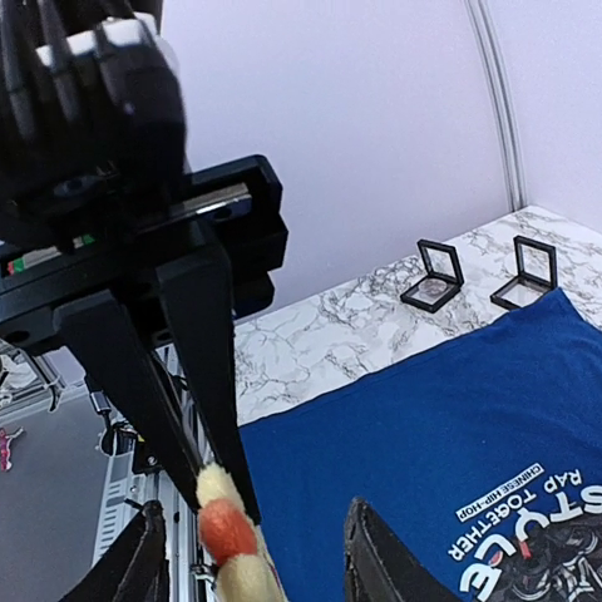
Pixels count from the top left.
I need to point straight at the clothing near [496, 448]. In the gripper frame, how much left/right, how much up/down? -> 242 millimetres right; 193 millimetres down
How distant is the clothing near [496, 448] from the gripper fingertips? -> approx. 367 millimetres
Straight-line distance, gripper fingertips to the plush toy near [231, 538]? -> approx. 9 millimetres
